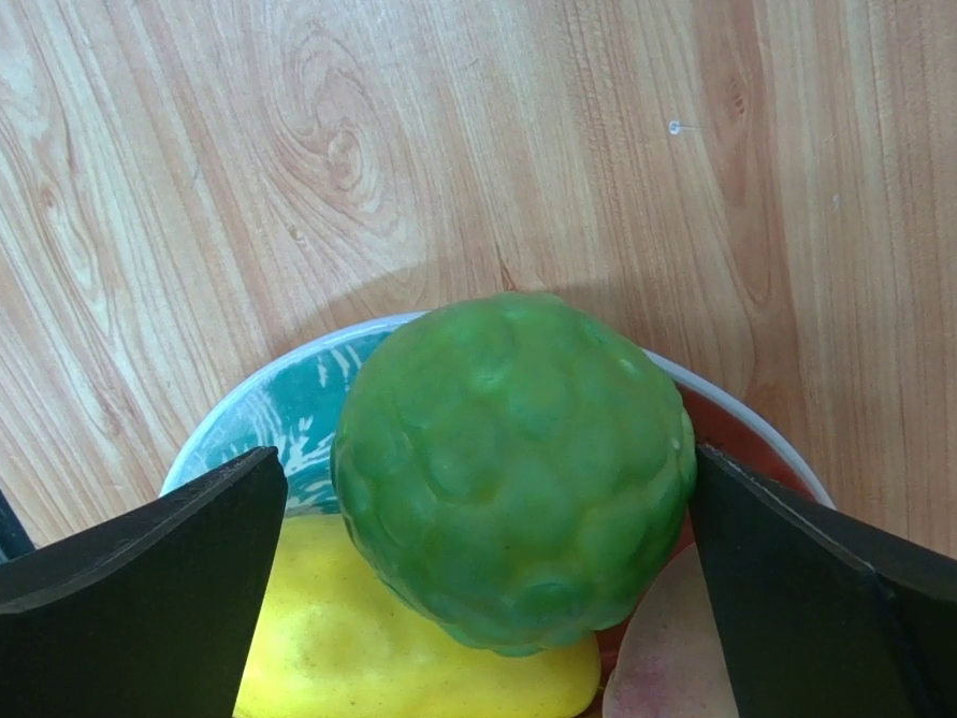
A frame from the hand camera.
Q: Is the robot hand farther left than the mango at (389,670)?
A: no
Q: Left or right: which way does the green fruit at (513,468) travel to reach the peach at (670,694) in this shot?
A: right
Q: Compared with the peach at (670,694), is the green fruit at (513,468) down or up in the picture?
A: up
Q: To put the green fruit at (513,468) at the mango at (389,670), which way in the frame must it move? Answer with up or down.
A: down
